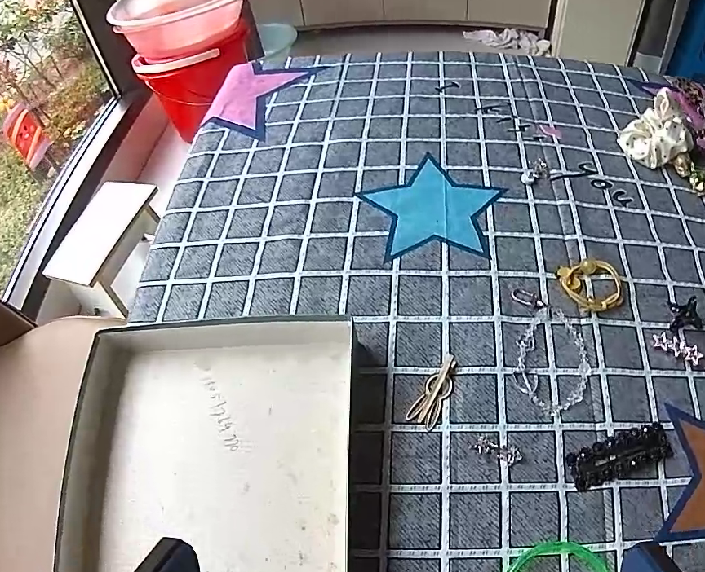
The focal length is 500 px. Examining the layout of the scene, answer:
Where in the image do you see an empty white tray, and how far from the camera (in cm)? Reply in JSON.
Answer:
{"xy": [231, 363], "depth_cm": 36.9}

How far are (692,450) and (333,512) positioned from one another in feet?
0.859

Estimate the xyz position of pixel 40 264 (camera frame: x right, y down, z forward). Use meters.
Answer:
(-0.735, -0.091, 1.033)

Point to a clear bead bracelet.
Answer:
(552, 363)

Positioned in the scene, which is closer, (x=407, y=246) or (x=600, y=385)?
(x=600, y=385)

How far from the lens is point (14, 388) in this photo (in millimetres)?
544

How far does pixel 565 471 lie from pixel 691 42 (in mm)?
1746

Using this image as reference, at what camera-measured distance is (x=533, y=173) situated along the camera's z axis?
45.4cm

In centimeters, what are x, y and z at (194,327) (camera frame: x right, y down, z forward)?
(-11.8, 2.7, 36.4)

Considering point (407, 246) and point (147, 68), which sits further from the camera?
point (147, 68)

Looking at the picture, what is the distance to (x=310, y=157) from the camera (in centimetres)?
50.2

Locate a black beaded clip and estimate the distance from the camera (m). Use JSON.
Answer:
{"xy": [618, 454], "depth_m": 0.293}

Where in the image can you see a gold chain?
[591,285]

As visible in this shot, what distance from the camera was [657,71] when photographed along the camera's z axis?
1.459 meters

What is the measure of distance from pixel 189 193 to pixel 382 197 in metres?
0.194

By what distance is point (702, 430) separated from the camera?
0.971ft

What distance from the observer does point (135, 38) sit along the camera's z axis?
114.2 centimetres

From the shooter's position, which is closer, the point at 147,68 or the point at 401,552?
the point at 401,552

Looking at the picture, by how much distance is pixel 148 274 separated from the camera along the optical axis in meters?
0.438

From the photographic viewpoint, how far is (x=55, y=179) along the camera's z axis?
117.4 centimetres

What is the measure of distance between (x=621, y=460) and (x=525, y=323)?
125 mm
